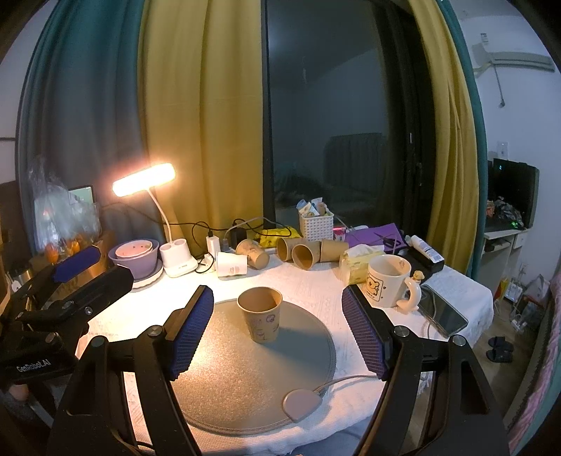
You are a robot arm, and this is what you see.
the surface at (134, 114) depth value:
43 cm.
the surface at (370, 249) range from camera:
52 cm.
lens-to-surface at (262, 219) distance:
73 cm.
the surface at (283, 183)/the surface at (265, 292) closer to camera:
The surface at (265, 292).
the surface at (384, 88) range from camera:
97 cm.
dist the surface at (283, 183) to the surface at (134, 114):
60 cm.
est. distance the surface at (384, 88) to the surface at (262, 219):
109 cm.
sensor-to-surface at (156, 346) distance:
6 cm.
